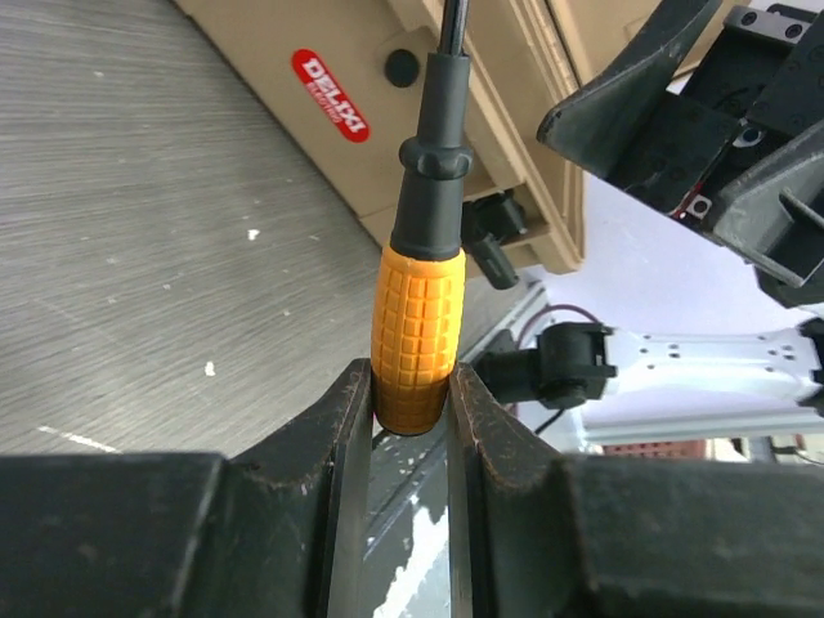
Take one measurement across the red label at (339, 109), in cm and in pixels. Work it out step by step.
True size ≈ 7.6 cm
Endpoints: (297, 52), (363, 141)
Apparent size = sqrt((363 - 297)^2 + (141 - 52)^2) = 111 px
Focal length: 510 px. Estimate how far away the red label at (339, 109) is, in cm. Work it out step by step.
Distance = focal length * true size / apparent size = 510 * 7.6 / 111 = 34.9 cm
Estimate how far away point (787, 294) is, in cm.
31.9
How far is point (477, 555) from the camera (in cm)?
7.2
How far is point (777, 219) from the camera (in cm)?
18.1
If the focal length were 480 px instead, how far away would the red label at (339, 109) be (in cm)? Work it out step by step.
Distance = focal length * true size / apparent size = 480 * 7.6 / 111 = 32.9 cm
